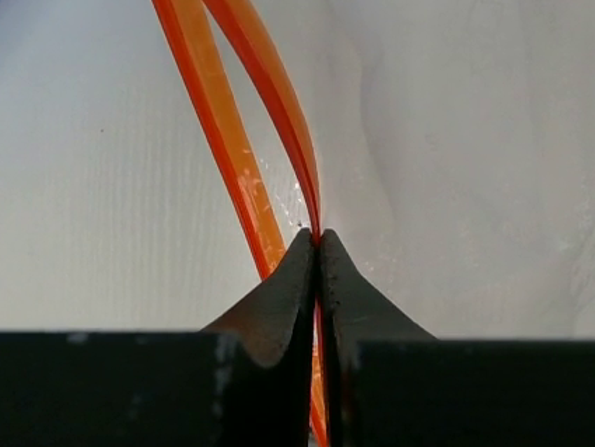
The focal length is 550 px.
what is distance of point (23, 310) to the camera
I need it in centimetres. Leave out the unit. 37.4
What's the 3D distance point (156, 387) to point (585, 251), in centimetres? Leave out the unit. 34.0
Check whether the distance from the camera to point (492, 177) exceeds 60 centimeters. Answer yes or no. no
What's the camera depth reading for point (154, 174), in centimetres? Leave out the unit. 34.5
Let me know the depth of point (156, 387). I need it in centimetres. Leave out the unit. 3.4
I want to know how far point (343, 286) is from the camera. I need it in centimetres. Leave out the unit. 10.8
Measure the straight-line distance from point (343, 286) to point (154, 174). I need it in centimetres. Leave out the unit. 26.0
